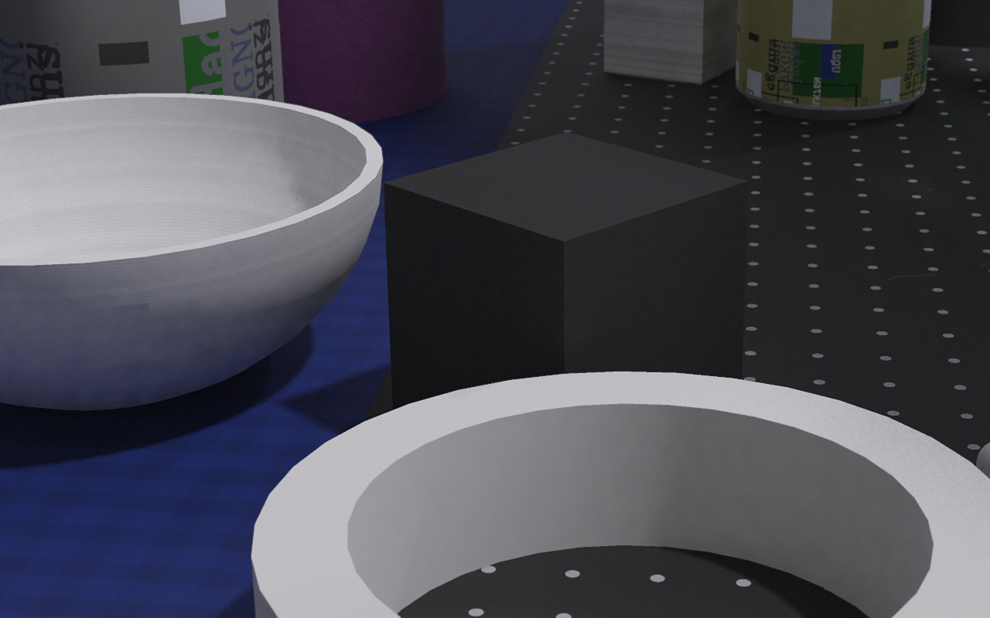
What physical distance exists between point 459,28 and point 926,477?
400 mm

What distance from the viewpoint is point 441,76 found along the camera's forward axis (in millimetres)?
545

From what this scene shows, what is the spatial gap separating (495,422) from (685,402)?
0.029 meters

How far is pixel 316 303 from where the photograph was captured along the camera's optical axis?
33.8 centimetres

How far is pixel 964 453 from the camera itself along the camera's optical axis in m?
0.318

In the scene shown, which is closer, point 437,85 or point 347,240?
point 347,240

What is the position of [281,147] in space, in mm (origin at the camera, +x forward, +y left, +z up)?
(390, 44, 34)

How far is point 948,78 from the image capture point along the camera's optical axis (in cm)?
55.5

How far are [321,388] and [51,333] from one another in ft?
0.197

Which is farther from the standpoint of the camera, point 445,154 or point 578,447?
point 445,154

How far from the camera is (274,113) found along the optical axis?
1.277ft

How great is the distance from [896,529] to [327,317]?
15.7 centimetres

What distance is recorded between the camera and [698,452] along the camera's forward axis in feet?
0.924

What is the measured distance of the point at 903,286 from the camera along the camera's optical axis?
39.3 centimetres

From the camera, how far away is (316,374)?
14.03 inches

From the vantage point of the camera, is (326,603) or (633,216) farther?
(633,216)

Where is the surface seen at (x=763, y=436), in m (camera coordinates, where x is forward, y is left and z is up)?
(0.276, -0.040, -0.019)
